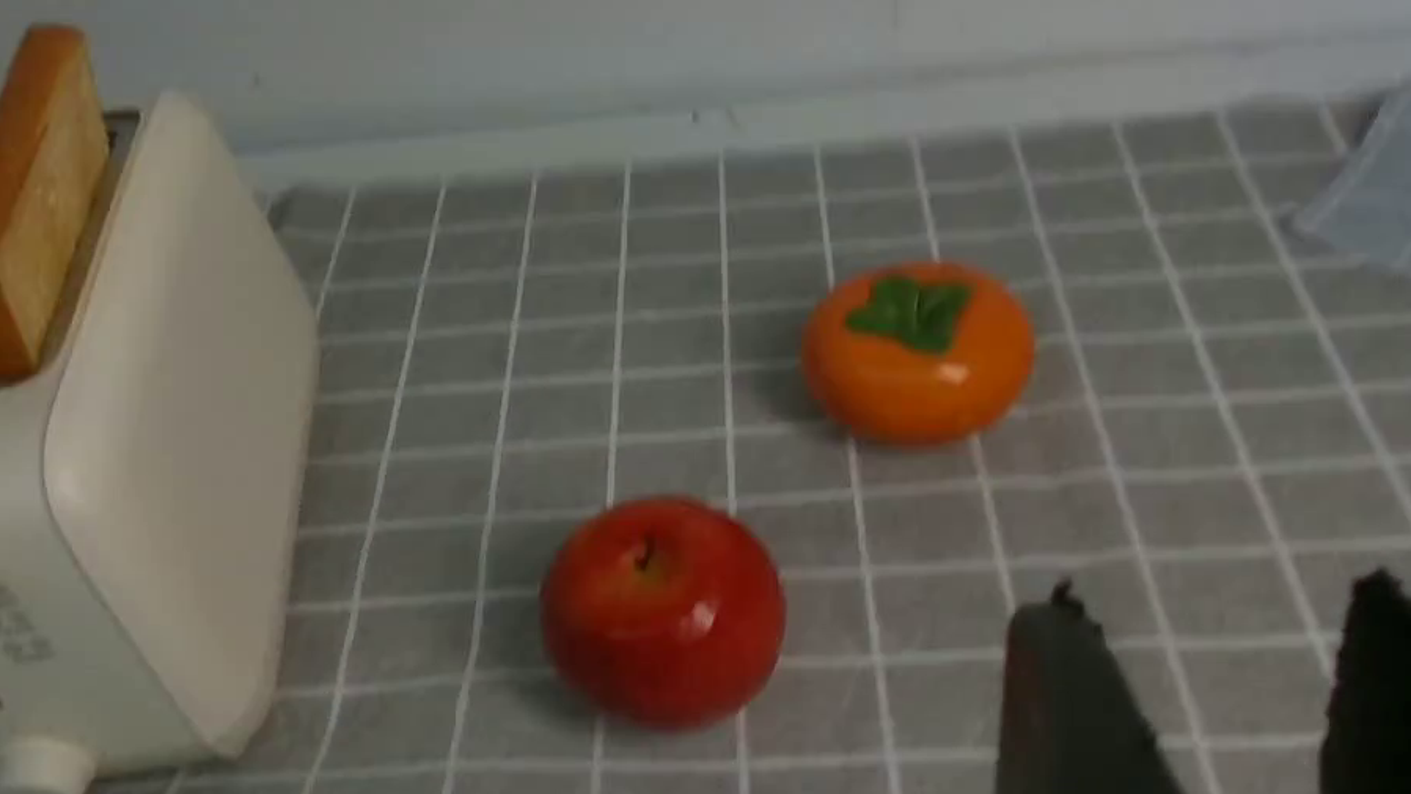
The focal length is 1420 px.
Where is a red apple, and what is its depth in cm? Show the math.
Pixel: (663, 613)
Endpoints: (555, 556), (775, 666)
Apparent size = √((775 − 555)² + (666 − 556)²) = 246 px
Actual size ≈ 7.8 cm
Depth = focal length × actual size / apparent size = 1420 × 7.8 / 246 = 45.0 cm
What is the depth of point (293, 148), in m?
0.768
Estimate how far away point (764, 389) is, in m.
0.588
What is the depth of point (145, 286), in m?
0.447
